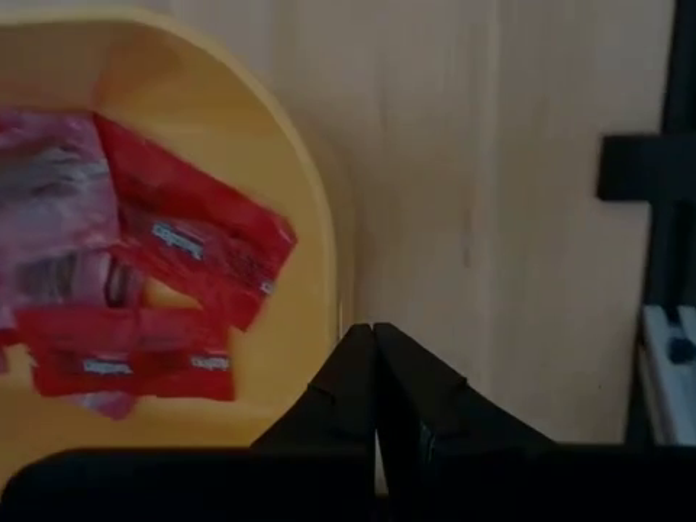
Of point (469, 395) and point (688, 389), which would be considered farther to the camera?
point (688, 389)

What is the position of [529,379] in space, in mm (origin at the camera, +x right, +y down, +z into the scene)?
(81, 53, 215)

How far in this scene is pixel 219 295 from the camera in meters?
0.214

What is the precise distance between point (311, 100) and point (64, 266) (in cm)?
13.5

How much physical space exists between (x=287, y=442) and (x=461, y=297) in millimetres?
163

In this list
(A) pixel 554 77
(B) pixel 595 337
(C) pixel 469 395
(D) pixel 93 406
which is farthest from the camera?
(D) pixel 93 406

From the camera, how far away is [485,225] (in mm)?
200

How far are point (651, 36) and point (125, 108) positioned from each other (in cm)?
20.3

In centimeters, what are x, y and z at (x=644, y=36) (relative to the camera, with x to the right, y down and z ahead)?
(10.6, -8.0, 17.3)

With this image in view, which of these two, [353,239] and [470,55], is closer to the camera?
[470,55]

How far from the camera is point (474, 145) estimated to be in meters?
0.193

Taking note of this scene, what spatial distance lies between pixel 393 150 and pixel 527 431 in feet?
0.503

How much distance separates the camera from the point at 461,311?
212mm

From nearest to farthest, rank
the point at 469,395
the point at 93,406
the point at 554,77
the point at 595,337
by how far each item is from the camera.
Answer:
the point at 469,395 → the point at 554,77 → the point at 595,337 → the point at 93,406

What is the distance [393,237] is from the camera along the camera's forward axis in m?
0.208

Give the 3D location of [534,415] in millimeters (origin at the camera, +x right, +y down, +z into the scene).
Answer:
(85, 71, 219)

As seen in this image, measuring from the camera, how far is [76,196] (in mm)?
200

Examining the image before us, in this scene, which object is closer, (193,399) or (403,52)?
(403,52)

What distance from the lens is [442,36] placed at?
0.604 ft

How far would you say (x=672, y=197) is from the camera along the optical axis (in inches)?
6.99

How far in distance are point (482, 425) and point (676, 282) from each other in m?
0.173

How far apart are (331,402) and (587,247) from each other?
6.44 inches

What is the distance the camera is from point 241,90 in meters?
0.177
